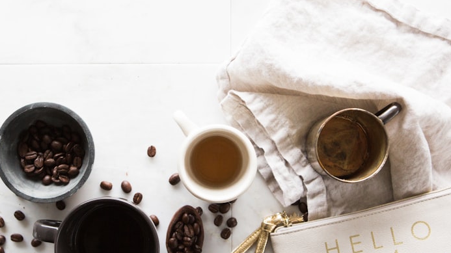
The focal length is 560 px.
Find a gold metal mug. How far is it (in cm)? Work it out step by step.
Location: (351, 143)
Edge pixels: (311, 163), (401, 109)
Apparent size = sqrt((401 - 311)**2 + (163 - 109)**2) = 105 px
Real size ~ 9.2 cm
Distance from the camera = focal length * real size / apparent size = 560 * 9.2 / 105 = 49.1 cm
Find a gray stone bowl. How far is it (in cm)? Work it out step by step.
Location: (13, 159)
Edge pixels: (28, 199), (50, 103)
Apparent size = sqrt((50 - 28)**2 + (199 - 103)**2) = 98 px
Real size ~ 8.7 cm
Distance from the camera = focal length * real size / apparent size = 560 * 8.7 / 98 = 49.7 cm
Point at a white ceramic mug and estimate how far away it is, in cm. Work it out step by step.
Location: (215, 160)
Edge pixels: (174, 112), (242, 193)
Apparent size = sqrt((242 - 174)**2 + (193 - 112)**2) = 106 px
Real size ~ 9.2 cm
Distance from the camera = focal length * real size / apparent size = 560 * 9.2 / 106 = 48.6 cm
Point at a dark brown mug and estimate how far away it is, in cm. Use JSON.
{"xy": [103, 248], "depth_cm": 51.1}
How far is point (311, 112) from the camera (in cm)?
51.4
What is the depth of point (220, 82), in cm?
53.0
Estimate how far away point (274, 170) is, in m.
0.51
